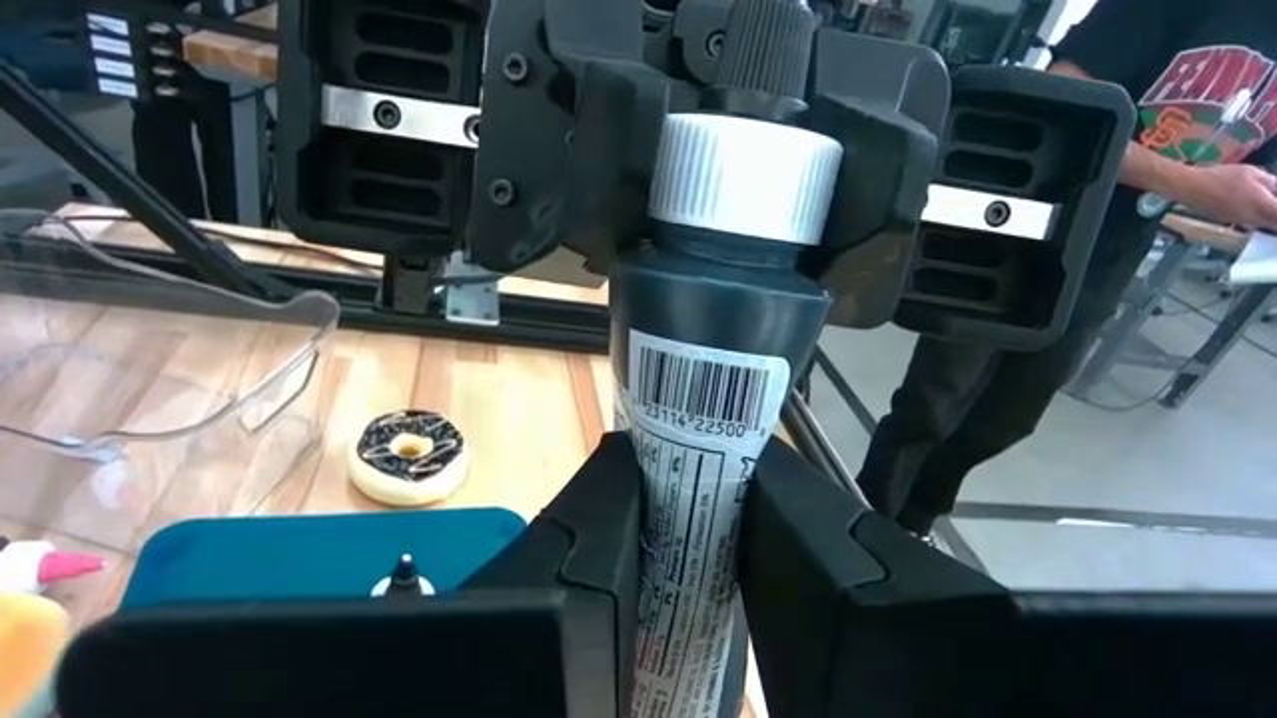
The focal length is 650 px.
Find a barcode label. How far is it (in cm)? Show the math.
Location: (711, 389)
Edge pixels: (638, 375), (763, 400)
Apparent size = √((763 − 638)² + (400 − 375)²) = 127 px
True size ≈ 1.7 cm
Depth = focal length × true size / apparent size = 650 × 1.7 / 127 = 8.7 cm
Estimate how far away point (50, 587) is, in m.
0.332
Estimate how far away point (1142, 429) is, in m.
2.807
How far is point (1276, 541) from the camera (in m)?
2.286
